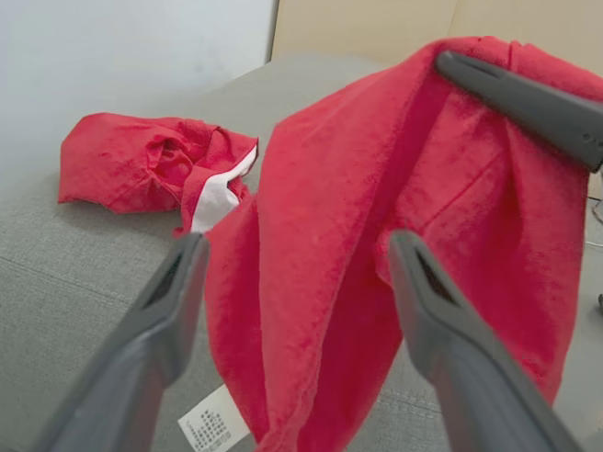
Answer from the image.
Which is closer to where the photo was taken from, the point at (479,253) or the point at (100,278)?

The point at (479,253)

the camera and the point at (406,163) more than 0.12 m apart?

Yes

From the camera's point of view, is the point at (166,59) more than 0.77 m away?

Yes

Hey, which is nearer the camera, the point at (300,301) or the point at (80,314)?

The point at (300,301)

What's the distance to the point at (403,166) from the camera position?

0.196 m

